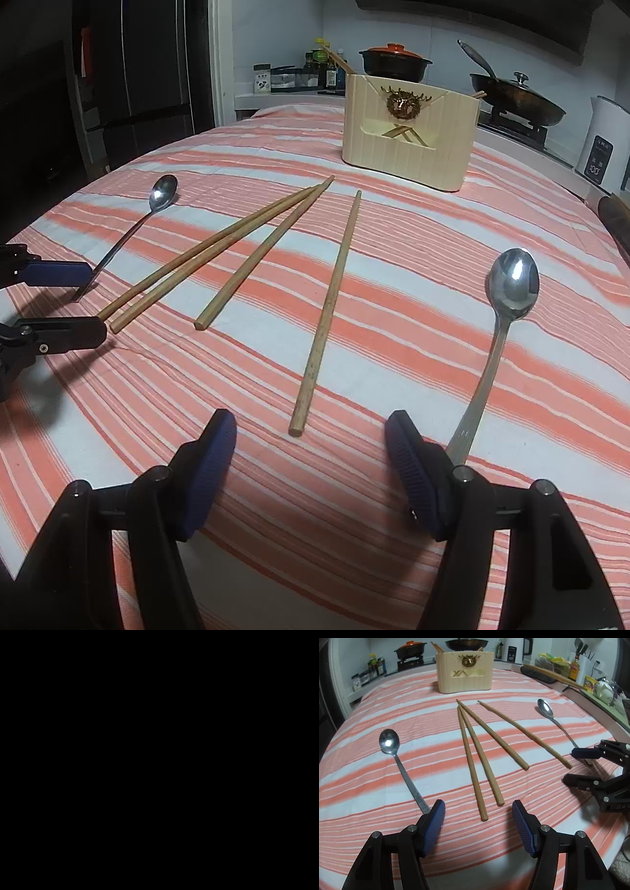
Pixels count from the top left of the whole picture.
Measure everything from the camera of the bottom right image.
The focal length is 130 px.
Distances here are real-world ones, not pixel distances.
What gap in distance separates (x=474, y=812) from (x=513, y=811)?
0.038m

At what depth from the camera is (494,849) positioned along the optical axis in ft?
0.319

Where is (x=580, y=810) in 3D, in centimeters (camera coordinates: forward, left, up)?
(11.5, -13.0, -5.6)

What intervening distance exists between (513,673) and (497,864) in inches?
31.92

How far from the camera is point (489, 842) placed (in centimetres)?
10.2

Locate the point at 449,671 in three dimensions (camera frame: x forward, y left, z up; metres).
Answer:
(0.281, 0.068, 0.246)

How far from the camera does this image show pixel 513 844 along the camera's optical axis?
9.9 cm

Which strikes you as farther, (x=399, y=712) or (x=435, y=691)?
(x=435, y=691)

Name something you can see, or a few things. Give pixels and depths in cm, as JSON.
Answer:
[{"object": "wooden utensil holder", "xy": [464, 671], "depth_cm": 29.4}, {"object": "desk", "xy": [372, 759], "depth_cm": 16.6}]

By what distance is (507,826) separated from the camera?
0.366ft

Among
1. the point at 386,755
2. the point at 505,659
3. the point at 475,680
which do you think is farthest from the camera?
the point at 505,659

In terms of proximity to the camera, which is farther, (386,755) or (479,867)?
(386,755)

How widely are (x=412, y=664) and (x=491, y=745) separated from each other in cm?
90.9

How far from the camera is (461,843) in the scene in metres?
0.102

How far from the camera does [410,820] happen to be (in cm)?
11.3

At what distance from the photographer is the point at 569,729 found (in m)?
0.235

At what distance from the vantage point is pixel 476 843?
10.2 cm

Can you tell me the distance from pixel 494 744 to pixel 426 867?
17.2 centimetres
